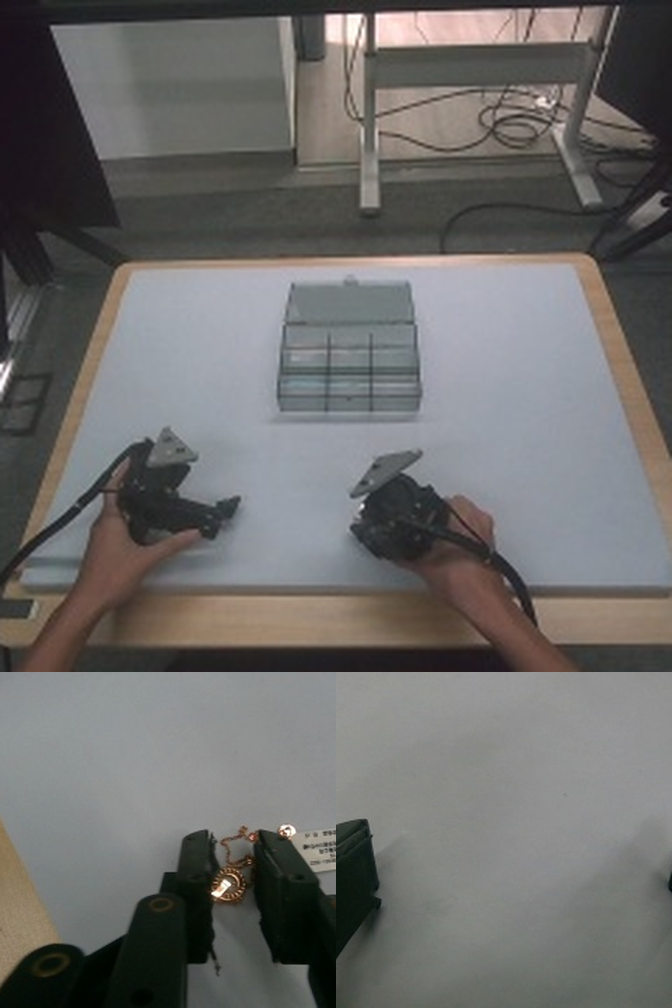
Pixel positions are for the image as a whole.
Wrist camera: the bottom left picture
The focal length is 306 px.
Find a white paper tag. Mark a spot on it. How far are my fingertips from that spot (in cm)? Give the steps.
Where the fingertips would meet: at (232, 857), depth ≈ 11.2 cm
White paper tag: at (331, 850), depth ≈ 11.4 cm
Ahead = object depth - fingertip depth = 11.4 - 11.2 = 0.2 cm
Right of the fingertips ≈ 3.7 cm
Down from the fingertips ≈ -0.2 cm
Straight-line distance = √(ahead² + right² + down²) = √(0.2² + 3.7² + (-0.2)²) = 3.7 cm
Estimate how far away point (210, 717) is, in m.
0.135
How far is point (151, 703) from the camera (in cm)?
13.7
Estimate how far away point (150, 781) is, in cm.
12.6
